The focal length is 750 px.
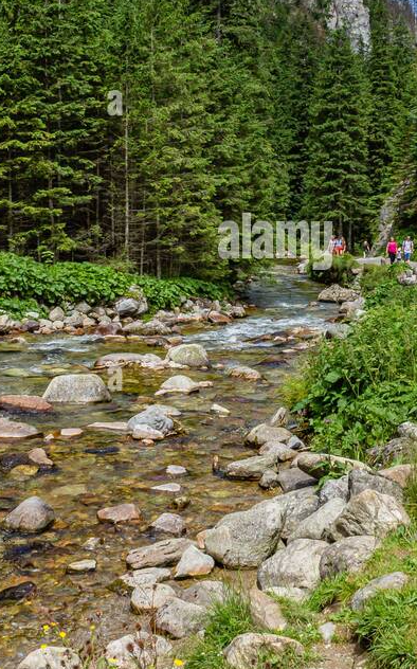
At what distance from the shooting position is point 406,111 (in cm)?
5650

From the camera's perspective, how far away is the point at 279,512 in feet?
28.4

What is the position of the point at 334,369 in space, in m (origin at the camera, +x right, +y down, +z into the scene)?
(1.97, 0.54, 11.60)

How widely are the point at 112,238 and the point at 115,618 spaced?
2496 centimetres

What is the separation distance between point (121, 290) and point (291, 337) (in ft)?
23.8

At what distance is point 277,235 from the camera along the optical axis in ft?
157

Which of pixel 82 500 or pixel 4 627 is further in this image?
pixel 82 500

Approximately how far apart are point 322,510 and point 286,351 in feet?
43.4

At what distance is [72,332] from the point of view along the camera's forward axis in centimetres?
2425

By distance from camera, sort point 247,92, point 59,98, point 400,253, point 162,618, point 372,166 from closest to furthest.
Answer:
point 162,618 → point 59,98 → point 247,92 → point 400,253 → point 372,166

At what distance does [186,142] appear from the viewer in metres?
29.4

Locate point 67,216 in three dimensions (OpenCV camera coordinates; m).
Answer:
(-5.82, -4.95, 31.79)

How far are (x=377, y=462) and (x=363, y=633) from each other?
4192 mm

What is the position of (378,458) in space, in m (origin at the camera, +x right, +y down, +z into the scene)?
(2.13, 1.54, 9.36)

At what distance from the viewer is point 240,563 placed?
8219mm

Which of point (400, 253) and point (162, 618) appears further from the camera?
point (400, 253)

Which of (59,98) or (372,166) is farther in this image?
(372,166)

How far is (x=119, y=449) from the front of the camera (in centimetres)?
1275

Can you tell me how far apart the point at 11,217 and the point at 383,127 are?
3847 centimetres

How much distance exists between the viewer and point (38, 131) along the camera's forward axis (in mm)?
27081

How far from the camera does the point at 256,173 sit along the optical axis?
35.4 m

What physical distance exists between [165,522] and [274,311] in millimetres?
22114

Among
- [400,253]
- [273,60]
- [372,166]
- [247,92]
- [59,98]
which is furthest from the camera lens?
[273,60]
